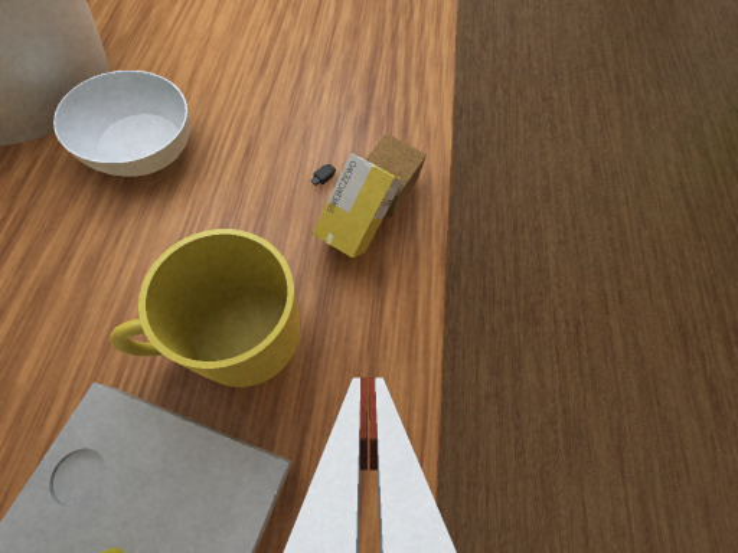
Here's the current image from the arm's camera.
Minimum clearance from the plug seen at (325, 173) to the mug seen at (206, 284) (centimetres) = 11.4
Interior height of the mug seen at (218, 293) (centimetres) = 8.8
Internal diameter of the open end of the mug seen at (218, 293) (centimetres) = 8.5
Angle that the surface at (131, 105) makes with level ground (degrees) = 50
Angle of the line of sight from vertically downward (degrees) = 24
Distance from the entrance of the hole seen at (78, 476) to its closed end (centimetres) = 0.4
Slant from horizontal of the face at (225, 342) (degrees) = 0
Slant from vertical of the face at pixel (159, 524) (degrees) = 90
